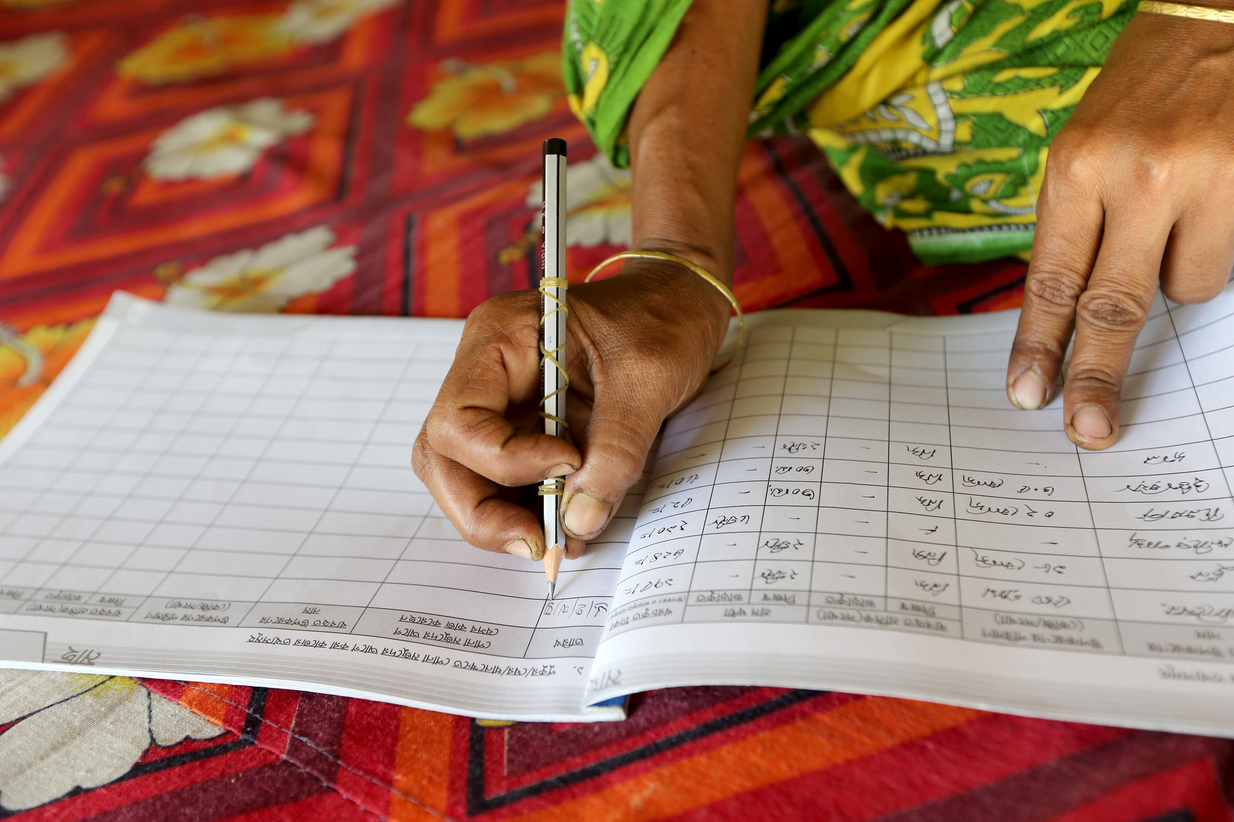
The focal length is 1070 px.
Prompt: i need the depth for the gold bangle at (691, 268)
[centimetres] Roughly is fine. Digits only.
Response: 46

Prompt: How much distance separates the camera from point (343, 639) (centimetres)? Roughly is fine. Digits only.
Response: 39

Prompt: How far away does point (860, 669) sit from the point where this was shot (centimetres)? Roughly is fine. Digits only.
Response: 34

